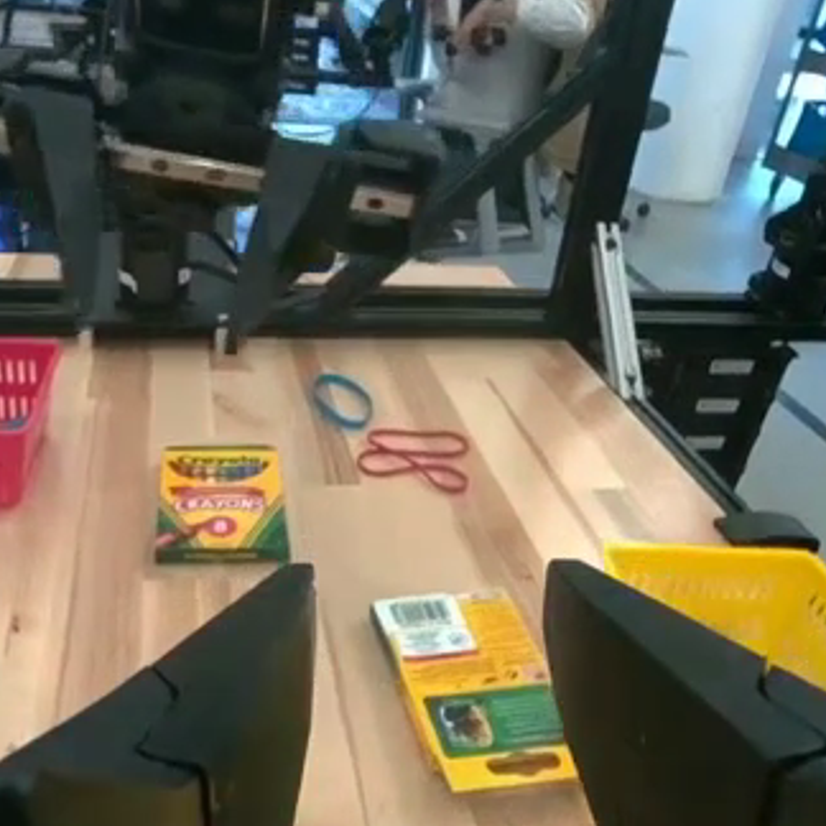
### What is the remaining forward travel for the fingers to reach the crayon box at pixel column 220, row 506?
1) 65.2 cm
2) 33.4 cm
2) 33.4 cm

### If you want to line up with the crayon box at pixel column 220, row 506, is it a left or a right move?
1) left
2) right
1) left

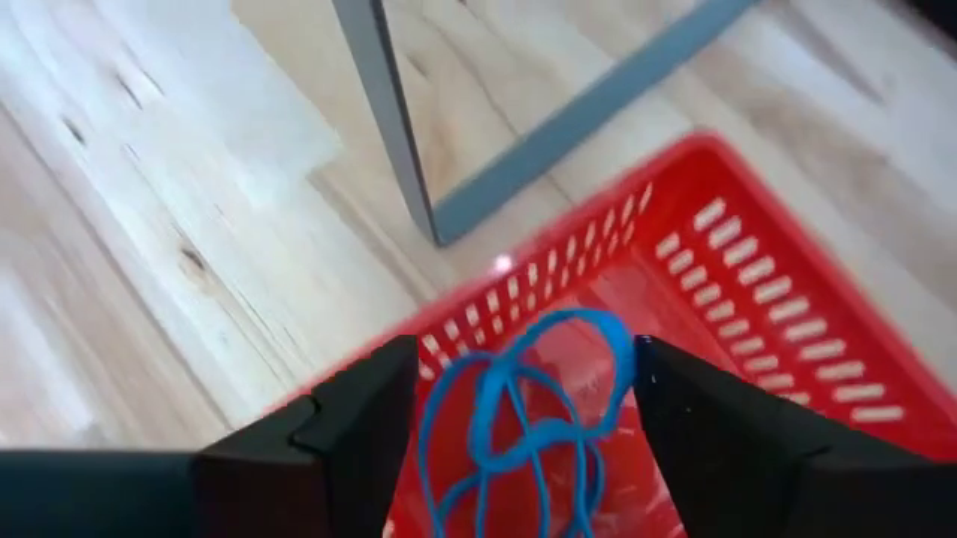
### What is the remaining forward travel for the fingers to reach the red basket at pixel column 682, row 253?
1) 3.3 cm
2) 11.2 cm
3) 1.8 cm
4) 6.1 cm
4) 6.1 cm

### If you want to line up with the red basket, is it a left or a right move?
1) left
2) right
2) right

